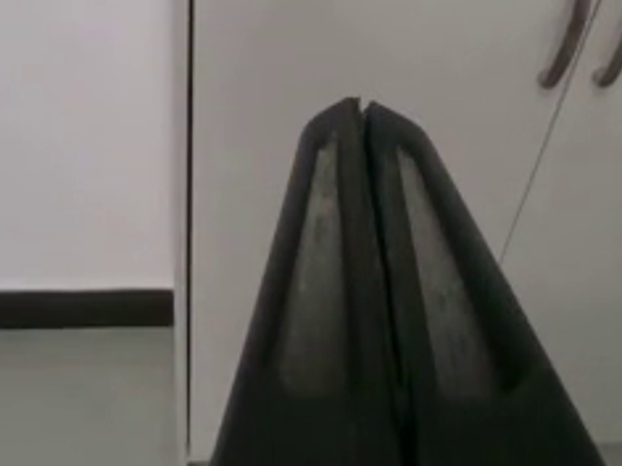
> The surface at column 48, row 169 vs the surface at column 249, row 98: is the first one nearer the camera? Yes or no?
No.
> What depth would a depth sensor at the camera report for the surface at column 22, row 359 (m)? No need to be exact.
0.97
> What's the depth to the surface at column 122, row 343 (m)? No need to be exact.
1.00
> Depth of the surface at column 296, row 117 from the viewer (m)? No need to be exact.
0.49
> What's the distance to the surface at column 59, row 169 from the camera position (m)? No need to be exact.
0.84
